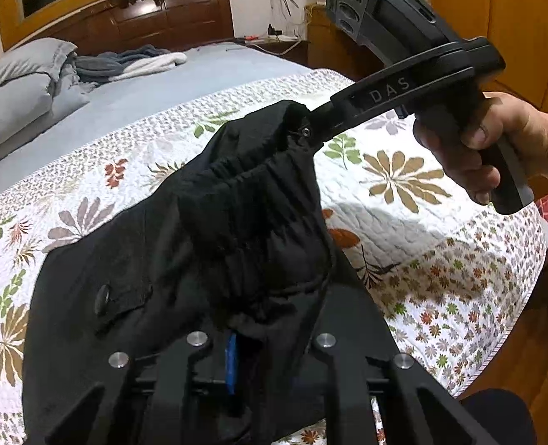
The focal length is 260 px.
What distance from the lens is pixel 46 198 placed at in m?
0.410

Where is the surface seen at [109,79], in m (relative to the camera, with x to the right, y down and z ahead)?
(-0.836, -0.757, 0.978)

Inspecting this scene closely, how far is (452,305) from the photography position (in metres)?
0.207

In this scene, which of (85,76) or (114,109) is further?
(85,76)

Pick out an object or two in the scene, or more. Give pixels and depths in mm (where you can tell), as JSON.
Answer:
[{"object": "floral quilt", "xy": [406, 205], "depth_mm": 300}, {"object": "black pants", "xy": [184, 264]}]

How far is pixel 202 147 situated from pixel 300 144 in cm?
33.3

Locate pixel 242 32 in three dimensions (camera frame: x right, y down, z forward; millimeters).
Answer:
(-216, -1436, 1545)

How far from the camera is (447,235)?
0.268m

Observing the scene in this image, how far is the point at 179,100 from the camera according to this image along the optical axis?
650mm

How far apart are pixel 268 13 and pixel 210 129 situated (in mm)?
1865

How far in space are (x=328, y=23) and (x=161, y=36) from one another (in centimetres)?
127.8

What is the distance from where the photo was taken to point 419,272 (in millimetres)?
239

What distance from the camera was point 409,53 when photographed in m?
0.122

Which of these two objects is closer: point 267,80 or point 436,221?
point 436,221

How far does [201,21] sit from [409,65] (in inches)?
74.86

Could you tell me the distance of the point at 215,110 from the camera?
21.89 inches

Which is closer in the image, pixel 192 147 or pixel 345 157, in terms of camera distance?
pixel 345 157

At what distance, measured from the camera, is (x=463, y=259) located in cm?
24.3
